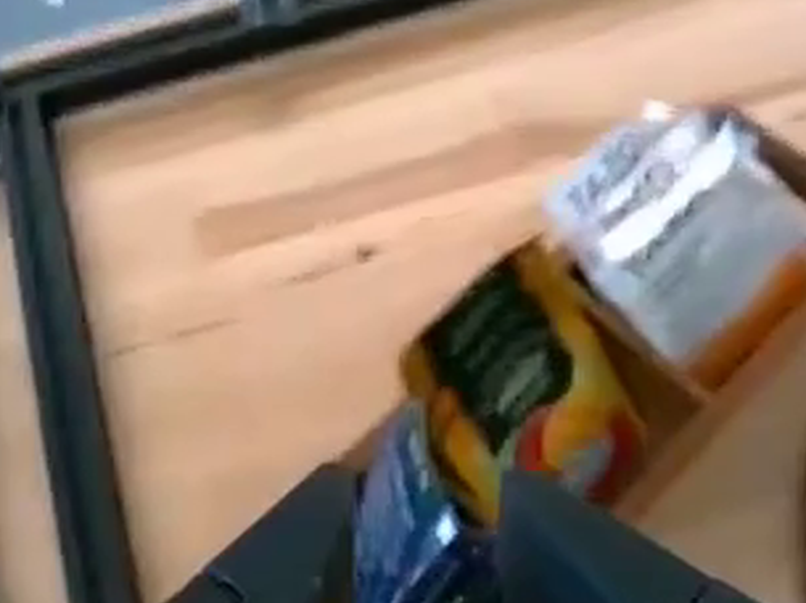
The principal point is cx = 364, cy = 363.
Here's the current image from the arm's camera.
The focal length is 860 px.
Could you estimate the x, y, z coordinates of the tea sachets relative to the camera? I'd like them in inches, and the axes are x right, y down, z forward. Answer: (3.3, -1.0, 10.2)
